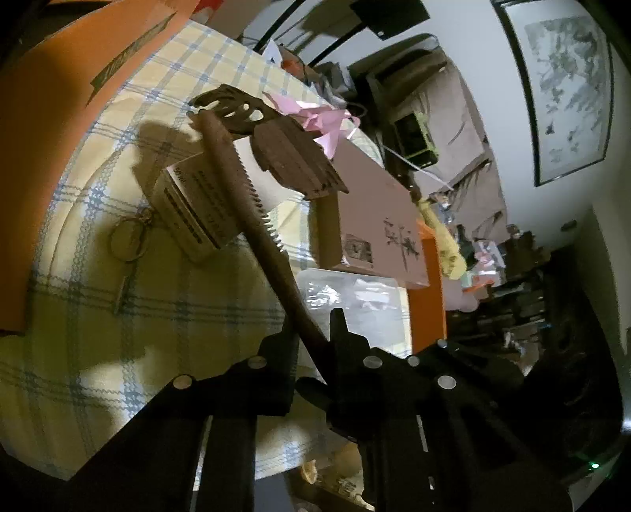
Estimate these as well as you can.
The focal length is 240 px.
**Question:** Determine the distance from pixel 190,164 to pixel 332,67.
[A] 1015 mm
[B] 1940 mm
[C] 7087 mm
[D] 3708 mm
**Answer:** [A] 1015 mm

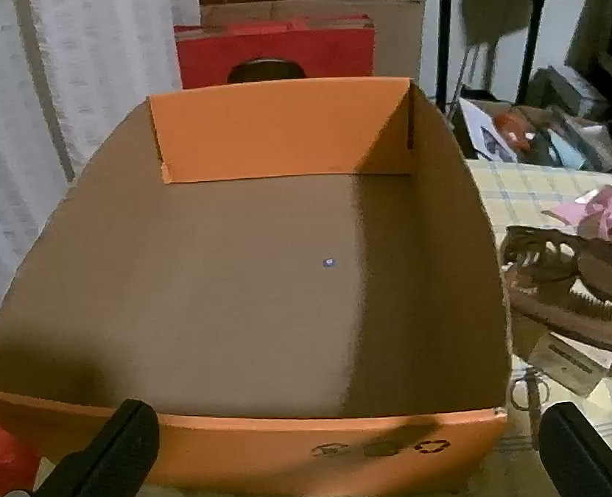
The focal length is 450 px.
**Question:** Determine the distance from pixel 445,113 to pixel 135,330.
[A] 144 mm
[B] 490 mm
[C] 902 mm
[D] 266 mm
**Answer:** [C] 902 mm

